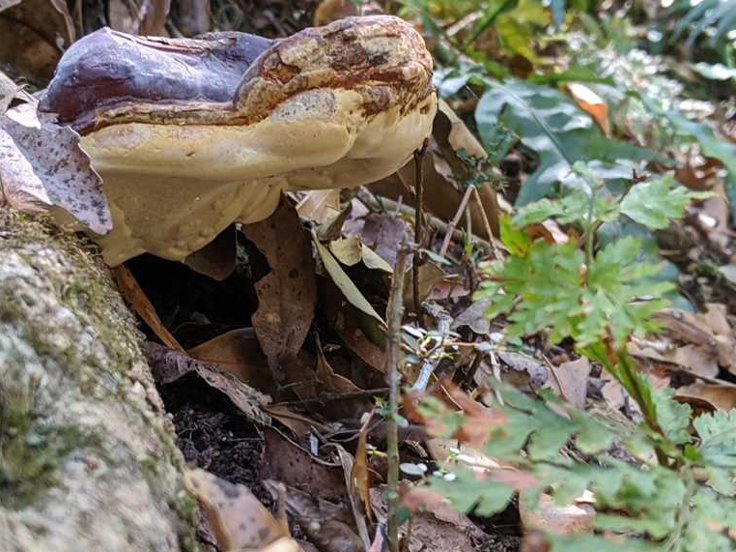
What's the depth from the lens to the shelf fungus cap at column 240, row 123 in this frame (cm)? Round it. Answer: 46 cm
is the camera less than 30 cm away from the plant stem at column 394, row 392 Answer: no
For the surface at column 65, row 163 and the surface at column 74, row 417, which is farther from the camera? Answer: the surface at column 65, row 163
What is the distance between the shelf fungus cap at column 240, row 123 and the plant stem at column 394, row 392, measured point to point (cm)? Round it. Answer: 12 cm
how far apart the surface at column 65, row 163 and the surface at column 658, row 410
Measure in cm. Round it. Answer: 24 cm
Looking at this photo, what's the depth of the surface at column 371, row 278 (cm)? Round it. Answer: 62 cm
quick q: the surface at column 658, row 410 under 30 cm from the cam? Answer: no
